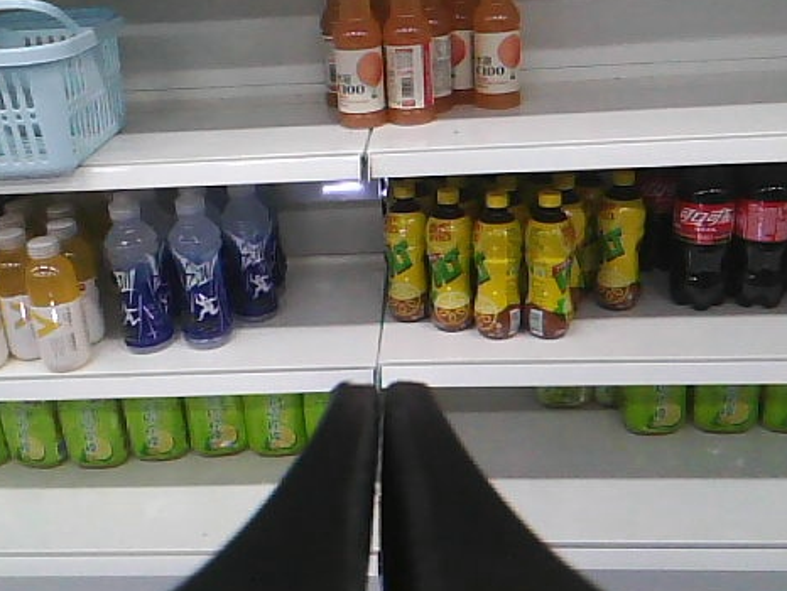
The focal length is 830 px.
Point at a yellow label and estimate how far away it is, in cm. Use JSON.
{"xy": [622, 220], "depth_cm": 114.6}
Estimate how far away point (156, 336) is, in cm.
118.3
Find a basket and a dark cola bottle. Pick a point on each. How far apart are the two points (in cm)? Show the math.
Basket: at (21, 92), depth ≈ 93.9 cm
Dark cola bottle: at (705, 210), depth ≈ 112.7 cm
Offset across the image ≈ 84.9 cm
Depth offset = 112.7 - 93.9 = 18.8 cm
Straight-line distance = √(offset across the image² + depth offset²) = √(84.9² + 18.8²) = 87.0 cm
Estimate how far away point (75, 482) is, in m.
1.323
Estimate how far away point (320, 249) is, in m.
1.442
